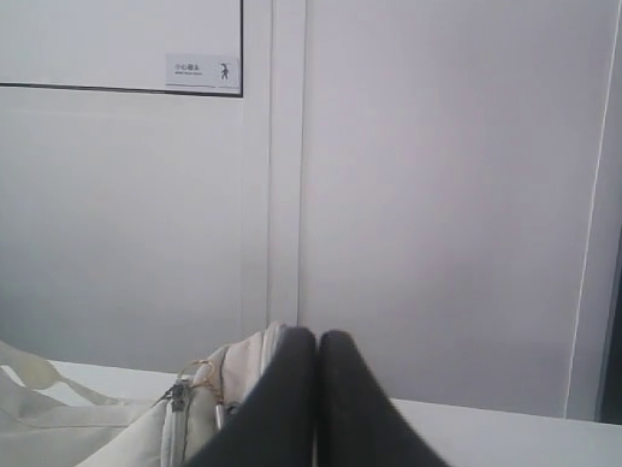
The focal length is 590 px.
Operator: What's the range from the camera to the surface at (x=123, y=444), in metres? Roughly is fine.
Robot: 0.43 metres
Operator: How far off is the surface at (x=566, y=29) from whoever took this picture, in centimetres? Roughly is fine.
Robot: 100 centimetres
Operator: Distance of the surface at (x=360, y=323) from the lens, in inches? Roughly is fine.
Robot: 48 inches
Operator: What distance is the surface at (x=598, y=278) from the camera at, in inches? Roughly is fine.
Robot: 43 inches
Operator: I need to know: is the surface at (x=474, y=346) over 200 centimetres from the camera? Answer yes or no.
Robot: no
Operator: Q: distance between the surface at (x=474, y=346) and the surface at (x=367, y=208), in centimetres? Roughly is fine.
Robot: 34 centimetres
